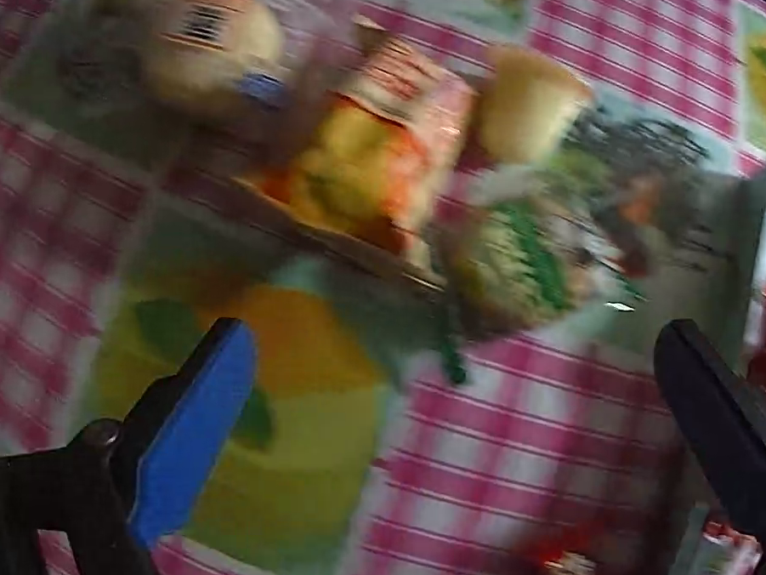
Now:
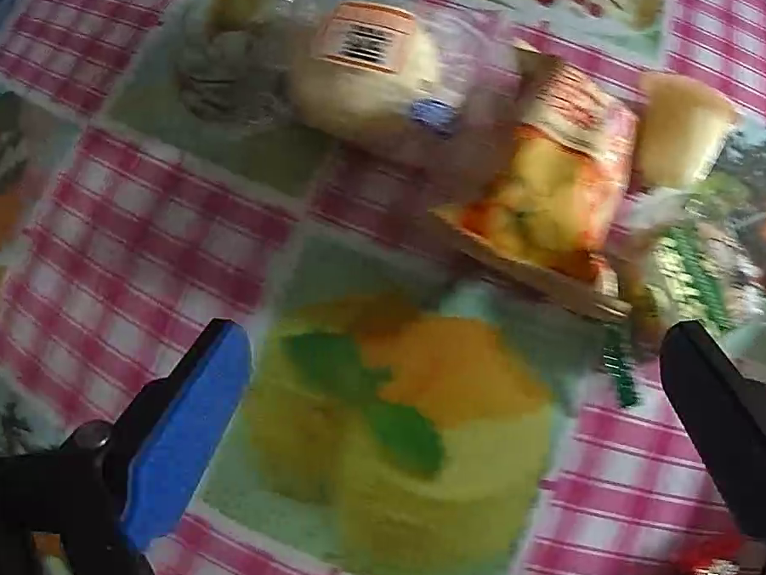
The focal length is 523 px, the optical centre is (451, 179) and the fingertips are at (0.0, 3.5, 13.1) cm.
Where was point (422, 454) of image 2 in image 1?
[256, 425]
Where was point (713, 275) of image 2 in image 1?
[553, 252]
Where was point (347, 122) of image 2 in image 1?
[188, 98]
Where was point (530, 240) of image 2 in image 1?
[330, 206]
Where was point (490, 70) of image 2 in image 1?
[335, 47]
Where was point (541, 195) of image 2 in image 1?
[345, 162]
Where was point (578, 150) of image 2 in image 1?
[393, 120]
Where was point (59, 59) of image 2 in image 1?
out of view
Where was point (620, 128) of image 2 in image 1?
[448, 100]
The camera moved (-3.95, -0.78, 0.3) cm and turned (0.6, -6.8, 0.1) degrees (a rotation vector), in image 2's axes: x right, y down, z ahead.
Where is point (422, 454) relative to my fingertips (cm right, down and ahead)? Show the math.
Match in image 1: (256, 425)
Lens distortion: too large to triangulate
Estimated depth ≈ 16.3 cm
Right of the camera ≈ -1.0 cm
Down from the camera ≈ 9.5 cm
From the fingertips = (right, down, depth) - fingertips = (-1.0, 9.5, 16.3) - (0.0, 3.5, 13.1) = (-1.0, 6.0, 3.2) cm
Between the fingers? no
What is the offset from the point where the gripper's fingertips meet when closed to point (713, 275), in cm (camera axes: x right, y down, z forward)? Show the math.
Match in image 1: (553, 252)
Lens distortion: too large to triangulate
Estimated depth ≈ 17.3 cm
Right of the camera ≈ 9.7 cm
Down from the camera ≈ 3.5 cm
From the fingertips = (right, down, depth) - fingertips = (9.7, 3.5, 17.3) - (0.0, 3.5, 13.1) = (9.7, 0.0, 4.2) cm
Between the fingers? no
